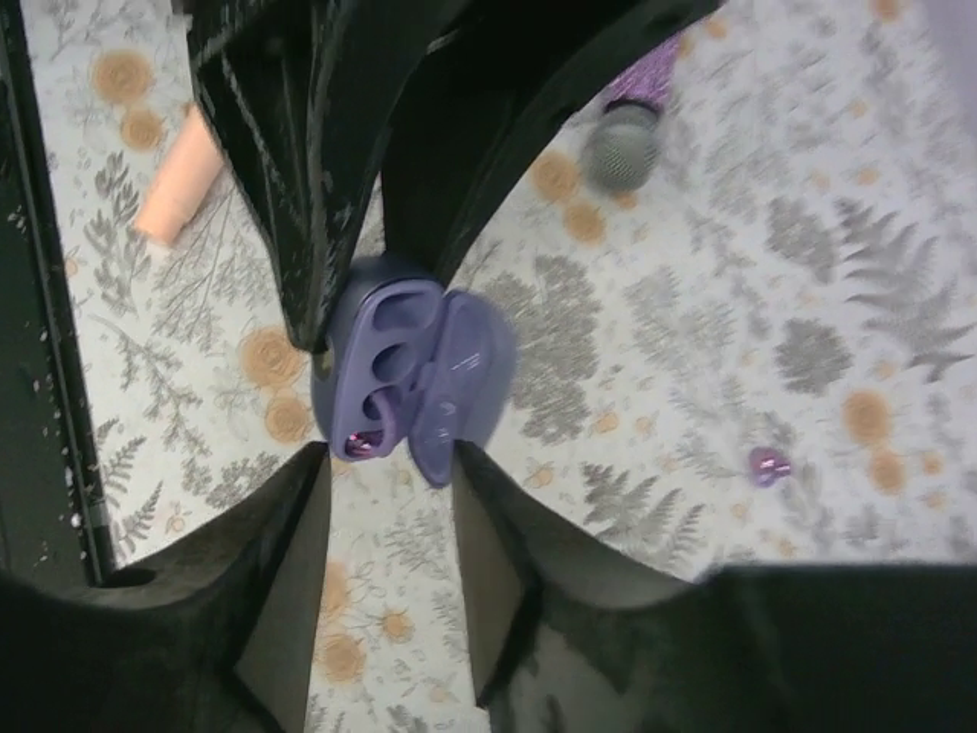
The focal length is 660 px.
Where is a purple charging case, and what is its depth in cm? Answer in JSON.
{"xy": [412, 370], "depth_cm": 18.4}
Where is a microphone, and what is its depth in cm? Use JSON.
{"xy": [619, 159], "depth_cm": 44.1}
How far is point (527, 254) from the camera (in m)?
0.459
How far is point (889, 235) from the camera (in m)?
0.507
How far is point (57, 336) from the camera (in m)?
0.403
